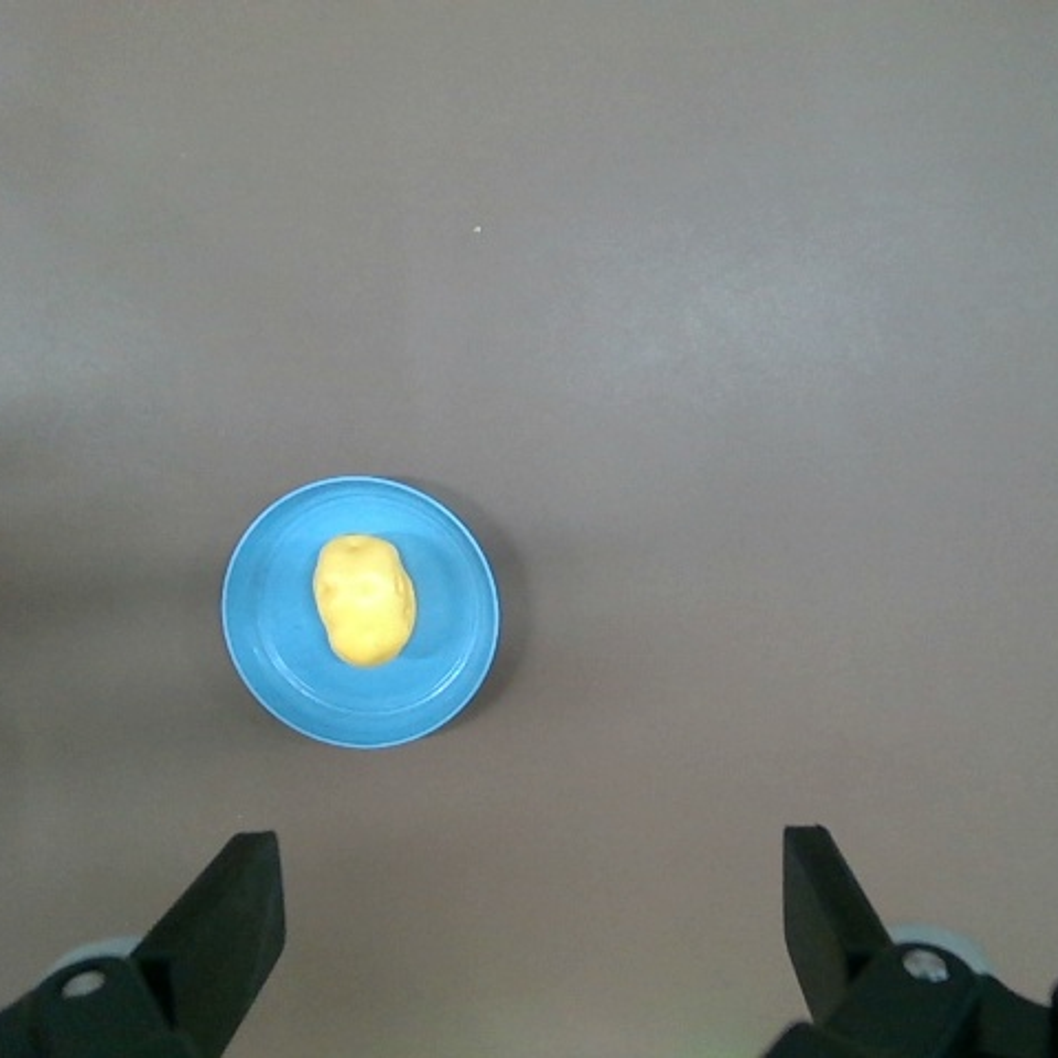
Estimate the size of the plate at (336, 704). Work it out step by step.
Physical span ~ 19.7 cm
Edges: (223, 612), (499, 612)
Apparent span = 499 - 223 = 276 px
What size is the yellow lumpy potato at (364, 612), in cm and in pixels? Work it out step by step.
Physical span ~ 9.1 cm
Edges: (364, 536), (364, 666)
Apparent span = 666 - 536 = 130 px
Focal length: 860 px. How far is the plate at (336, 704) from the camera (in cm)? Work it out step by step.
Depth = focal length * physical span / apparent span = 860 * 19.7 / 276 = 61.4 cm
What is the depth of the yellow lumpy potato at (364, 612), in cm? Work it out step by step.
Depth = focal length * physical span / apparent span = 860 * 9.1 / 130 = 60.2 cm
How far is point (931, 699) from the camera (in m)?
0.63
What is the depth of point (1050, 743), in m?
0.64
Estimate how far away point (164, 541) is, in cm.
62.3
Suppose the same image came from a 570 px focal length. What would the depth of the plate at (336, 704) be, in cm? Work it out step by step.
Depth = focal length * physical span / apparent span = 570 * 19.7 / 276 = 40.7 cm
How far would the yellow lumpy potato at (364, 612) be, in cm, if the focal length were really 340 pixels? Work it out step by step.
Depth = focal length * physical span / apparent span = 340 * 9.1 / 130 = 23.8 cm
